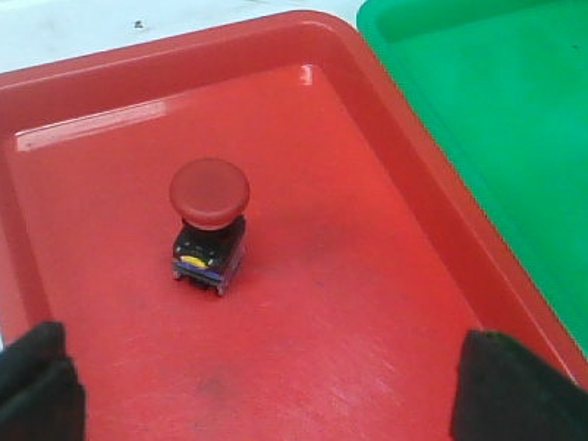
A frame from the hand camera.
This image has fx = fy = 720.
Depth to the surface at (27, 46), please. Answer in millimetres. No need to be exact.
Roughly 488 millimetres from the viewpoint.
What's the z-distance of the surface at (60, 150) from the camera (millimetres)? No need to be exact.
I'd estimate 439 millimetres.
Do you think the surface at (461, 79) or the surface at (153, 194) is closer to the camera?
The surface at (153, 194) is closest.
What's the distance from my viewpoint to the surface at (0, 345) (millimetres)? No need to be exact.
Looks like 365 millimetres.
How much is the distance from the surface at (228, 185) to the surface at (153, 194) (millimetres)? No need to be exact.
It comes to 100 millimetres.
